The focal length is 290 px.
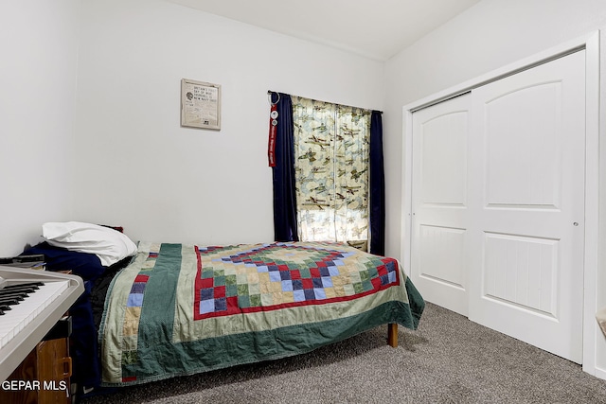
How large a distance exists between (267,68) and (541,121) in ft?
7.92

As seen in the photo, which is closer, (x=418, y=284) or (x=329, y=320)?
(x=329, y=320)

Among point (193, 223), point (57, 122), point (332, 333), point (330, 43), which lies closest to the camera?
point (332, 333)

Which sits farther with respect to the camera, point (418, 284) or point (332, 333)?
point (418, 284)

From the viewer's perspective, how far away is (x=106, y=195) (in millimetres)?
2412

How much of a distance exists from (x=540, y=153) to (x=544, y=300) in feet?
3.39

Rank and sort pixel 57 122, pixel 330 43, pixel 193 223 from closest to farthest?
pixel 57 122 < pixel 193 223 < pixel 330 43

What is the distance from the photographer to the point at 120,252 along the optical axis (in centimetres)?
173

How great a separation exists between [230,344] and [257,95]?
2.35 metres

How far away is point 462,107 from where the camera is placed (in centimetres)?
265

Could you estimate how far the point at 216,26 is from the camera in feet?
9.11

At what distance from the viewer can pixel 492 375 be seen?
5.43 ft

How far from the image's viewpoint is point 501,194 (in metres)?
2.29

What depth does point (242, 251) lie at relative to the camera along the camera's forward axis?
7.58ft

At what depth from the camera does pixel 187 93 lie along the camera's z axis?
265 cm

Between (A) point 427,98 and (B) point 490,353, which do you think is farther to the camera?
(A) point 427,98

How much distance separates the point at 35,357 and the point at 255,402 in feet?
3.01

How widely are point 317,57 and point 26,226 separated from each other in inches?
116

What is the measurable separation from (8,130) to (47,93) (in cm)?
56

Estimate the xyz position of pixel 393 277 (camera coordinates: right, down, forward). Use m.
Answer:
(0.61, 0.51, 1.94)

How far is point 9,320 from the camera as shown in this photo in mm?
618

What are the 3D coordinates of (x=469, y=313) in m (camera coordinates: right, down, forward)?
(1.46, 0.98, 2.52)

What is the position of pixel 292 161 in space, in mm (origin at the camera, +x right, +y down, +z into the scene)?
(-116, -434, 3064)
